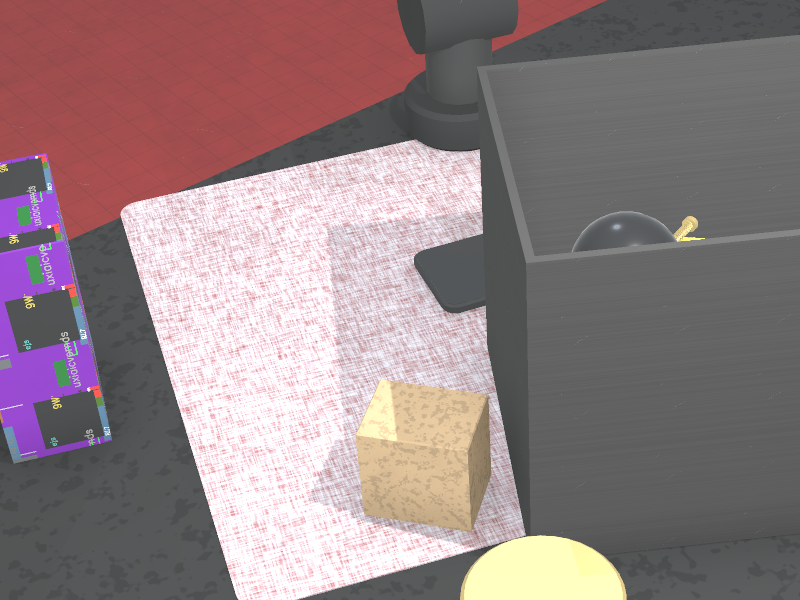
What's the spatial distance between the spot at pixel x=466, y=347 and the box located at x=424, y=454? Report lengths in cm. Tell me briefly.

Roughly 18.0cm in a straight line.

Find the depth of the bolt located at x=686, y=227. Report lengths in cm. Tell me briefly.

I'd say 96.4cm.

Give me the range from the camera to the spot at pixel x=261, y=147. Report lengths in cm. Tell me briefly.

Roughly 245.0cm from the viewpoint.

